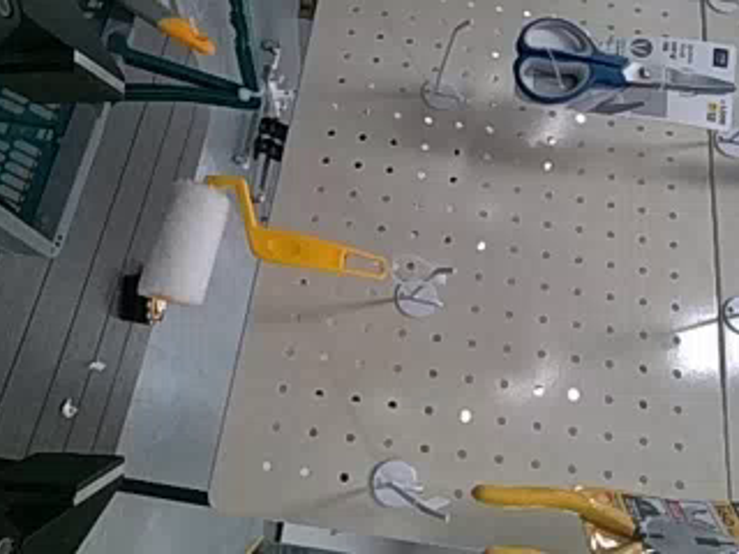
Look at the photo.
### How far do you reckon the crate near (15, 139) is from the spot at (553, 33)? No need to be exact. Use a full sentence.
The distance of the crate near (15, 139) from the spot at (553, 33) is about 41 cm.

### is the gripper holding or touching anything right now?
No, the dark jaws at the left edge look open and nothing is clearly gripped.

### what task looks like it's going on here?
It looks like hanging a small paint roller on a pegboard hook or taking it off one.

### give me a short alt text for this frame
A white paint roller with a yellow handle beside a pegboard with hooks, packaged blue scissors and a yellow-handled tool.

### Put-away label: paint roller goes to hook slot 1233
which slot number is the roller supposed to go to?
hook slot 1233

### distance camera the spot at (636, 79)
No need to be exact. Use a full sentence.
The spot at (636, 79) appears at a camera distance of 39 cm.

